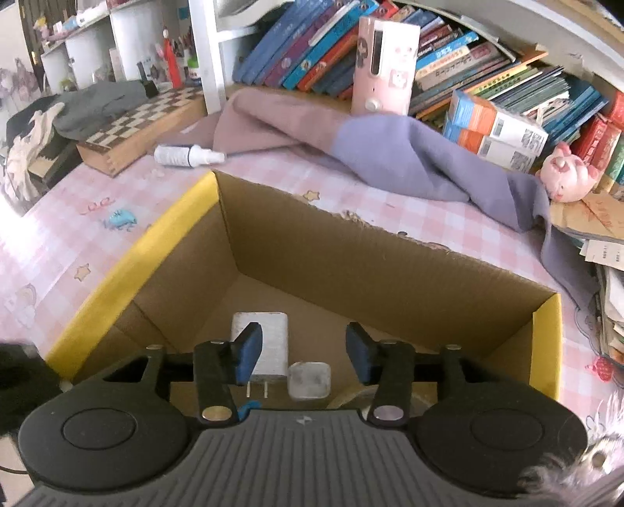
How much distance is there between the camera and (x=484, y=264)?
0.460 ft

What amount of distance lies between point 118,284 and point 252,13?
1.567 feet

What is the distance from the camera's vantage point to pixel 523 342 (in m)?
0.139

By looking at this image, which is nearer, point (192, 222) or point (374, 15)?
point (192, 222)

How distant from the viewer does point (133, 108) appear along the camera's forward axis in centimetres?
49.1

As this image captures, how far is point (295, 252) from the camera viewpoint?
210 millimetres

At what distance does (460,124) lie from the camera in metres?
0.330

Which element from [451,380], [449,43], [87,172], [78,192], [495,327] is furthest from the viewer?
[87,172]

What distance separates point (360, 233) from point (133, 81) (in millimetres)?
700

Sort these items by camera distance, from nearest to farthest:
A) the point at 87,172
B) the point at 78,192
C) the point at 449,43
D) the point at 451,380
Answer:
1. the point at 451,380
2. the point at 449,43
3. the point at 78,192
4. the point at 87,172

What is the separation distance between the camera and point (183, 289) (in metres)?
0.204

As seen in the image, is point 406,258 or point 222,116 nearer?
point 406,258

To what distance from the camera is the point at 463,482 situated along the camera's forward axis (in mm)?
34

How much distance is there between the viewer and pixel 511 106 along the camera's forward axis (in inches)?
12.07

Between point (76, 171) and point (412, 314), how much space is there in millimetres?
623

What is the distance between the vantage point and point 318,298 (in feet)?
0.811

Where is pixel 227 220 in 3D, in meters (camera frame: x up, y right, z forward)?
(0.031, -0.057, 0.221)

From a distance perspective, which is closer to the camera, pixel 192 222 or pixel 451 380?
pixel 451 380

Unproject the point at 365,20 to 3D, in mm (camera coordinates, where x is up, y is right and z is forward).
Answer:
(312, 84, 279)

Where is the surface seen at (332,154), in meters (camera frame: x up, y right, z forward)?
(0.134, 0.040, 0.355)

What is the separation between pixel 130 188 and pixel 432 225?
0.429m

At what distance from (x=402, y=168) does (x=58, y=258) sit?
18.99 inches

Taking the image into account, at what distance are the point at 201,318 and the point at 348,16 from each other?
0.473 meters
